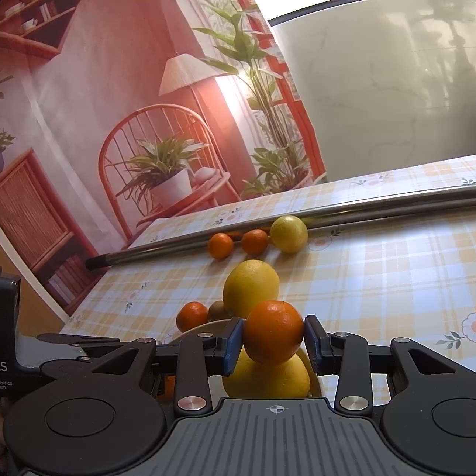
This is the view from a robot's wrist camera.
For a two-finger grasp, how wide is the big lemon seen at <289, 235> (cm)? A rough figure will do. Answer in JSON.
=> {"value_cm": 5}
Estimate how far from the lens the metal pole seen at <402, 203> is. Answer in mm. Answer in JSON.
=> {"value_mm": 307}
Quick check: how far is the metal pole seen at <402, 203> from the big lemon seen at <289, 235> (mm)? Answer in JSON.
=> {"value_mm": 145}
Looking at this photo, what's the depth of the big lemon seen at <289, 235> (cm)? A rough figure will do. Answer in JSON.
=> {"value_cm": 33}
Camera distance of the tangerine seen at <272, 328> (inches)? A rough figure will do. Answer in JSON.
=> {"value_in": 5}
